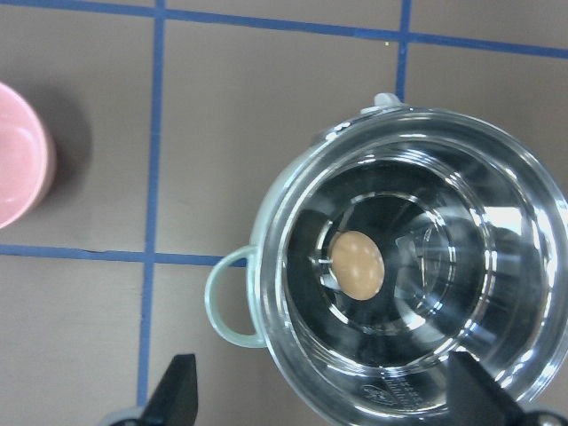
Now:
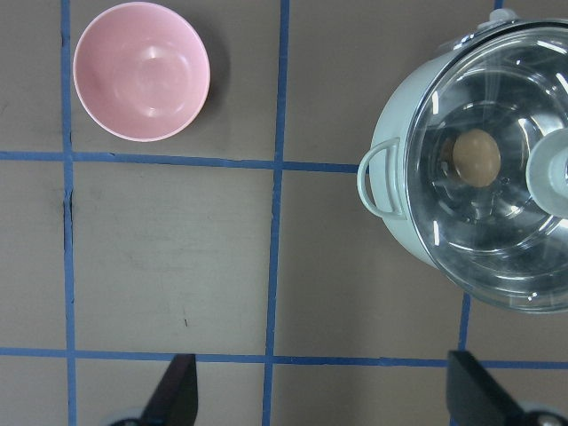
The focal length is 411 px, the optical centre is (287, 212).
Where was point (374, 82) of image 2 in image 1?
[261, 164]
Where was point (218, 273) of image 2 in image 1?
[74, 387]
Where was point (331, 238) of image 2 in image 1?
[212, 343]
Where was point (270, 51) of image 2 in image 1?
[139, 127]
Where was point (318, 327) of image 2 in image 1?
out of view
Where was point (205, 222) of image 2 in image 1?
[59, 324]
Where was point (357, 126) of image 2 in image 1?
[241, 213]
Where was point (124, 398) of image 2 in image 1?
out of view
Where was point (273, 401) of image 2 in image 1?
out of view
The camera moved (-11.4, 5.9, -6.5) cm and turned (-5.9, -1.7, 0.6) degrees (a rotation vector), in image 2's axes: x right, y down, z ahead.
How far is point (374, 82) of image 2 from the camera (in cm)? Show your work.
In image 1: (261, 164)
Lens distortion: small
With the camera's turn undone = (261, 164) rotated by (5.9, 1.7, -0.6) degrees = (272, 121)
Disparity in x = 272 - 374 = -102 px
Pixels from centre = 272 - 287 = -15 px
Depth = (focal length · move right - pixels from centre · move ahead) / disparity = (411 · (-11.4) - (-15) · (-6.5)) / (-102) = (-4685.4 - 97.5) / (-102) = -4782.9 / (-102) = 46.9 cm
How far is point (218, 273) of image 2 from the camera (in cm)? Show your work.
In image 1: (74, 387)
Lens distortion: small
With the camera's turn undone = (74, 387) rotated by (5.9, 1.7, -0.6) degrees = (98, 339)
Disparity in x = 98 - 218 = -120 px
Pixels from centre = 98 - 287 = -189 px
Depth = (focal length · move right - pixels from centre · move ahead) / disparity = (411 · (-11.4) - (-189) · (-6.5)) / (-120) = (-4685.4 - 1228.5) / (-120) = -5913.9 / (-120) = 49.3 cm
